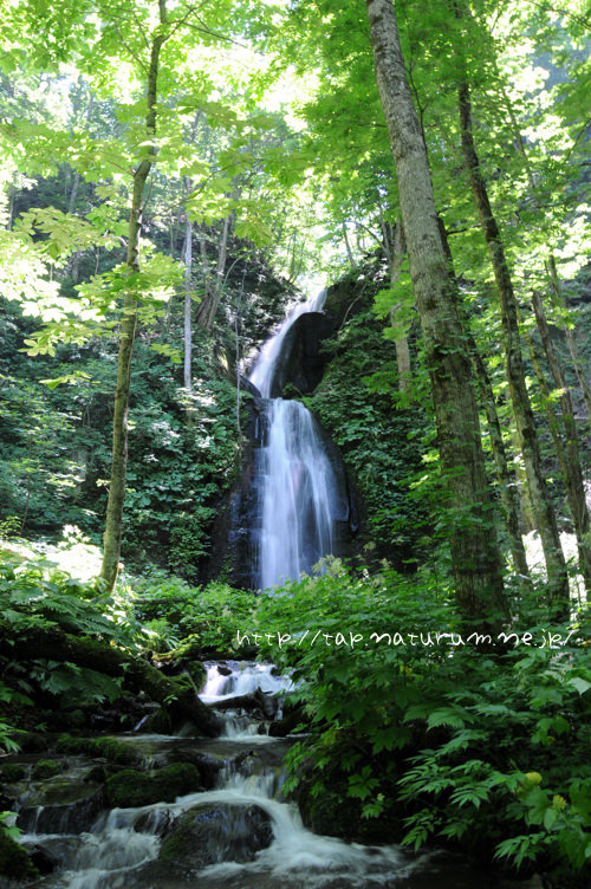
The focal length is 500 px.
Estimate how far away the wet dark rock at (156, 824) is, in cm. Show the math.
Opposite edges: (134, 823), (172, 823)
Real size ≈ 28.3 cm
Size in the image = 172 - 134 = 38 px
Depth = focal length · real size / size in the image = 500 · 28.3 / 38 = 372.4 cm
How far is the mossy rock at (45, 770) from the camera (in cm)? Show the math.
Opposite edges: (32, 771), (61, 766)
Real size ≈ 24.1 cm
Size in the image = √((61 - 32)² + (771 - 766)²) = 29 px
Depth = focal length · real size / size in the image = 500 · 24.1 / 29 = 415.5 cm
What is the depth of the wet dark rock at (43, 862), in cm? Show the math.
Opposite edges: (33, 845), (52, 873)
Real size ≈ 22.6 cm
Size in the image = √((52 - 33)² + (873 - 845)²) = 34 px
Depth = focal length · real size / size in the image = 500 · 22.6 / 34 = 332.4 cm
